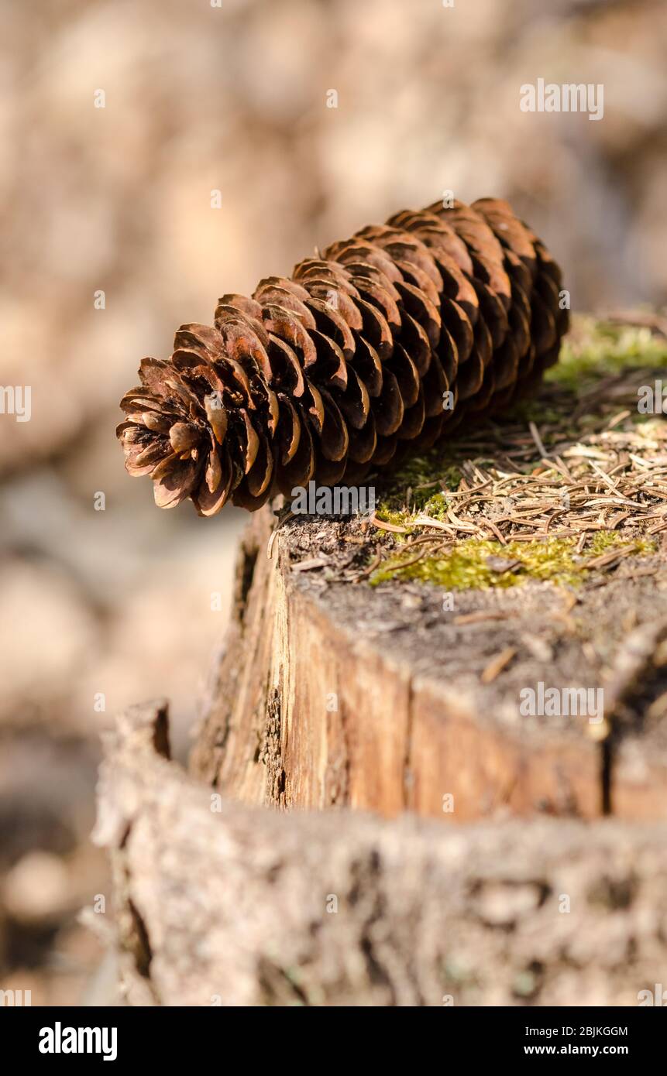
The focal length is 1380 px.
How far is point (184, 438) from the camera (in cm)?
28.5
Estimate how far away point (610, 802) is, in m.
0.235
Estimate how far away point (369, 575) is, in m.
0.278
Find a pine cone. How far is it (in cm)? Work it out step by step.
Location: (349, 359)
Edge pixels: (126, 463), (553, 262)
Size in the image = √((553 - 126)² + (463 - 262)²) = 472 px
Real size ≈ 10.5 cm
Distance from the camera = focal length · real size / size in the image = 1380 · 10.5 / 472 = 30.7 cm
